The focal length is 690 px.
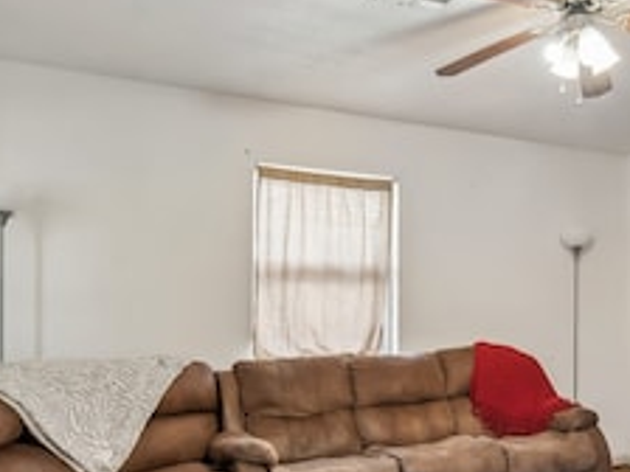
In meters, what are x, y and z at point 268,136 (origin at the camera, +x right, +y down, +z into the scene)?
(-0.21, -0.59, 4.68)

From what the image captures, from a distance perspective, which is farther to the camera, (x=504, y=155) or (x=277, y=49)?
(x=504, y=155)

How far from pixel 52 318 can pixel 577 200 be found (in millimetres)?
3631

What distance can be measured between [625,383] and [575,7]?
11.9 feet

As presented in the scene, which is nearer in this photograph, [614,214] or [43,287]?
[43,287]

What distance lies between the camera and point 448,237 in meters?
4.93

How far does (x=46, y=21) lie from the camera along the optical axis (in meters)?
3.76

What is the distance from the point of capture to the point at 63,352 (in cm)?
427

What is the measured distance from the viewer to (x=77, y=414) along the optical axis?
333 centimetres

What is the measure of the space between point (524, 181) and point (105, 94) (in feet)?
9.04

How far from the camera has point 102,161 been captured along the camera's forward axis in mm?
4440

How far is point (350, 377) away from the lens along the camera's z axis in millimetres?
4191

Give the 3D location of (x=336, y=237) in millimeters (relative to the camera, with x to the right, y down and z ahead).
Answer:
(188, 24, 4716)

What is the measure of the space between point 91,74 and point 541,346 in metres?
3.35

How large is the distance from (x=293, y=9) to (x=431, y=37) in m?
0.63

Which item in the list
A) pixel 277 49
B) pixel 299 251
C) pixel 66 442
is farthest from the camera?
pixel 299 251

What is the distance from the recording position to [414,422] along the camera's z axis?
4.09 meters

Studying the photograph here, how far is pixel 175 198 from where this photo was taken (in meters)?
4.52

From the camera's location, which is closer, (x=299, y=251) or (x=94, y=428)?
(x=94, y=428)

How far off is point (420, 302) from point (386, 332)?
320 millimetres

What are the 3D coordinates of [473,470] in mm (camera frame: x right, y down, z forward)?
(845, 1259, 3507)

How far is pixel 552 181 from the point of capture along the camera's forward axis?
5.18 meters

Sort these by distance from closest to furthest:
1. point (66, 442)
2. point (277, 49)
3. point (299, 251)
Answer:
point (66, 442)
point (277, 49)
point (299, 251)
